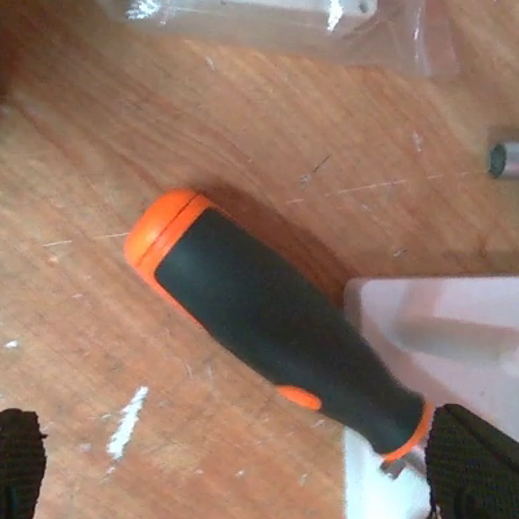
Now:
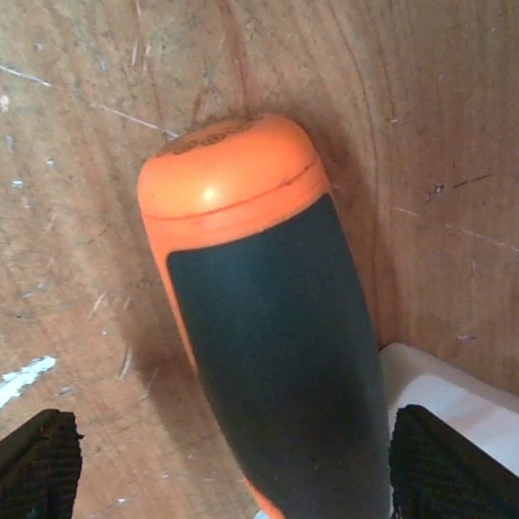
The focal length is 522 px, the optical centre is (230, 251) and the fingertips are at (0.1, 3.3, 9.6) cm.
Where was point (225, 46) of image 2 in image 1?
[139, 178]
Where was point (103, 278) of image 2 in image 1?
[146, 325]
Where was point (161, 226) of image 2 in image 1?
[142, 264]
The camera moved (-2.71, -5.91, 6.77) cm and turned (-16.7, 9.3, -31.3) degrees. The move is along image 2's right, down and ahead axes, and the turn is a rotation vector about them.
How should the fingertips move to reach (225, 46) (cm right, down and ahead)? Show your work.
In image 1: (139, 178)
Lens distortion: small
Without the rotation = (139, 178) rotated by (16.7, -9.3, 31.3) degrees = (142, -56)
Disparity in y = -56 - 46 = -102 px
Pixels from centre = -56 - 251 = -307 px
Depth = (focal length × move down - pixels from centre × move ahead) / disparity = (522 × (-5.91) - (-307) × 6.77) / (-102) = (-3085.02 - (-2078.39)) / (-102) = -1006.63 / (-102) = 9.9 cm
Right of the camera = (x - centre x) × depth / focal length = (225 - 230) × 9.9 / 522 = -0.1 cm
Down from the camera = (y - centre y) × depth / focal length = (46 - 251) × 9.9 / 522 = -3.9 cm
From the fingertips = (right, down, depth) - fingertips = (-0.1, -3.9, 9.9) - (0.1, 3.3, 9.6) = (-0.2, -7.2, 0.3) cm
Is that point where the fingertips would close? no
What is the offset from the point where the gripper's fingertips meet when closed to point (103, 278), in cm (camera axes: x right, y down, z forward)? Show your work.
In image 1: (146, 325)
Lens distortion: small
Without the rotation = (146, 325) rotated by (16.7, -9.3, 31.3) degrees = (72, 97)
Disparity in y = 97 - 278 = -181 px
Pixels from centre = 97 - 251 = -154 px
Depth = (focal length × move down - pixels from centre × move ahead) / disparity = (522 × (-5.91) - (-154) × 6.77) / (-181) = (-3085.02 - (-1042.58)) / (-181) = -2042.44 / (-181) = 11.3 cm
Right of the camera = (x - centre x) × depth / focal length = (103 - 230) × 11.3 / 522 = -2.7 cm
Down from the camera = (y - centre y) × depth / focal length = (278 - 251) × 11.3 / 522 = 0.6 cm
From the fingertips = (right, down, depth) - fingertips = (-2.7, 0.6, 11.3) - (0.1, 3.3, 9.6) = (-2.8, -2.7, 1.7) cm
Is that point where the fingertips would close? no
